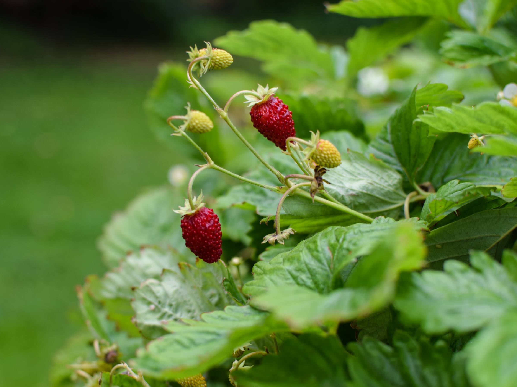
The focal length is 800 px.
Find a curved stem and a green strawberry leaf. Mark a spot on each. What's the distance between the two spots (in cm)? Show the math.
Curved stem: pixel (229, 121), depth ≈ 20.9 cm
Green strawberry leaf: pixel (357, 281), depth ≈ 17.7 cm
Offset across the image ≈ 4.8 cm
Depth offset = 20.9 − 17.7 = 3.2 cm
Straight-line distance = √(offset across the image² + depth offset²) = √(4.8² + 3.2²) = 5.8 cm
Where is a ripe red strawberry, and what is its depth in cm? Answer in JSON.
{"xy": [271, 116], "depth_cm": 21.1}
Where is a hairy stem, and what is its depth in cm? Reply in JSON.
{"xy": [336, 206], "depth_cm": 21.1}
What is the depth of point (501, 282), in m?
0.173
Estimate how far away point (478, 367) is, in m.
0.158
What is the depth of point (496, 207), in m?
0.210
